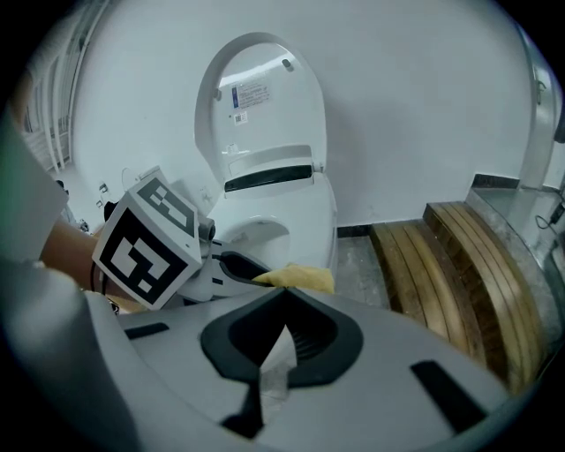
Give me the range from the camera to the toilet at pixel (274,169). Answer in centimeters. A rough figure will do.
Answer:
38 cm.
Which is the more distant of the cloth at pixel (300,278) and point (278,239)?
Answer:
Point (278,239).
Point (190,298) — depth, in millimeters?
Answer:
77 mm.
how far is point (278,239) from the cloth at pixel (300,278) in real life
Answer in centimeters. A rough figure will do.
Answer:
33 cm.
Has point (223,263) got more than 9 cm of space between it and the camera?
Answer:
Yes.
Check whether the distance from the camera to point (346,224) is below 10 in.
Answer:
No.
